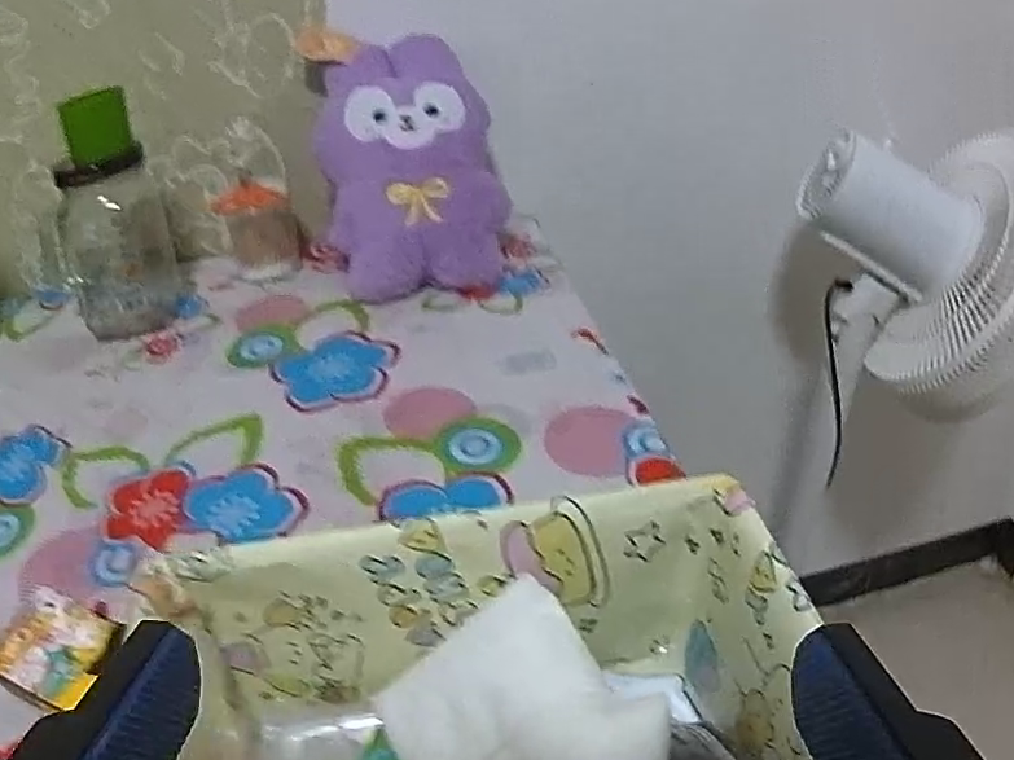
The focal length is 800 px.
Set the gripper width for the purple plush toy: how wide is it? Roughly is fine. 13 cm.
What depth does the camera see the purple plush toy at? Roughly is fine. 57 cm.
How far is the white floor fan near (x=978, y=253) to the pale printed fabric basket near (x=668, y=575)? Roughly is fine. 52 cm.
